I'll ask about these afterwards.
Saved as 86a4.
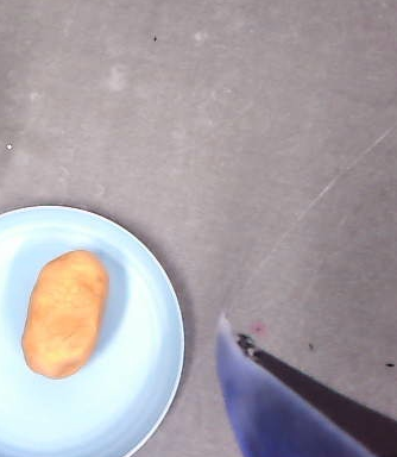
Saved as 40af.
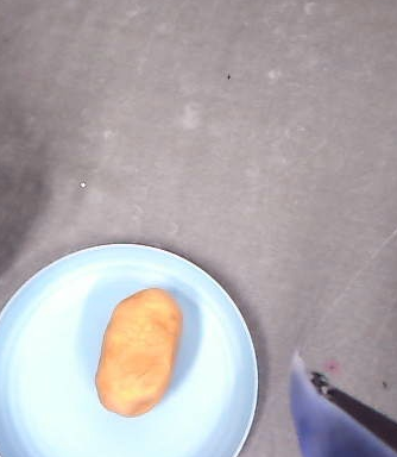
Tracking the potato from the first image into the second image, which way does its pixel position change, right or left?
right
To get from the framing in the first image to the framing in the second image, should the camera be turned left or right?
left
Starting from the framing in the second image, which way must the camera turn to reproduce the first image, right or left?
right
